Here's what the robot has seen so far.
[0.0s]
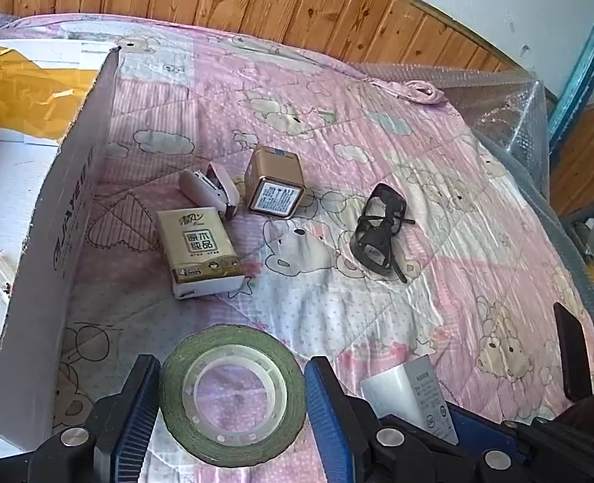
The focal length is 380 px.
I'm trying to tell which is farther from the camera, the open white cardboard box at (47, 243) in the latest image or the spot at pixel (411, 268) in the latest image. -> The spot at pixel (411, 268) in the latest image.
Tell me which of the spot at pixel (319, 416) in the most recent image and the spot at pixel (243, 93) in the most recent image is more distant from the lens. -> The spot at pixel (243, 93) in the most recent image.
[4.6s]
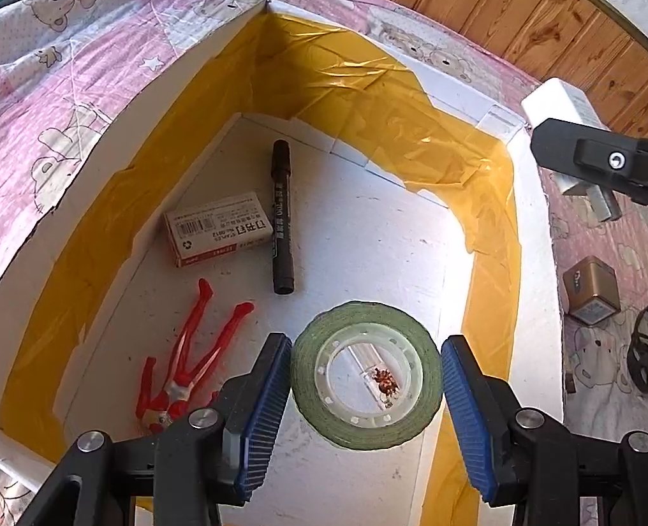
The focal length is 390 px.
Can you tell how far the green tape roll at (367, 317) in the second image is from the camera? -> Roughly 124 mm.
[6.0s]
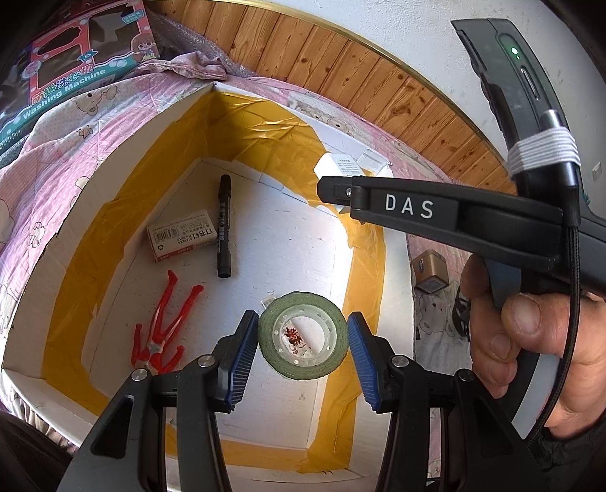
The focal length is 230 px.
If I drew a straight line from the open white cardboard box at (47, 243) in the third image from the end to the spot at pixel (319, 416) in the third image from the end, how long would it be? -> Roughly 147 mm.
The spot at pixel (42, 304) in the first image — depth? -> Roughly 149 mm.
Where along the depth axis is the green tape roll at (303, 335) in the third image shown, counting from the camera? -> Roughly 232 mm.
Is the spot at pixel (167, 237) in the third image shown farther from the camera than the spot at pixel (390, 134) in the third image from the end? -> No.
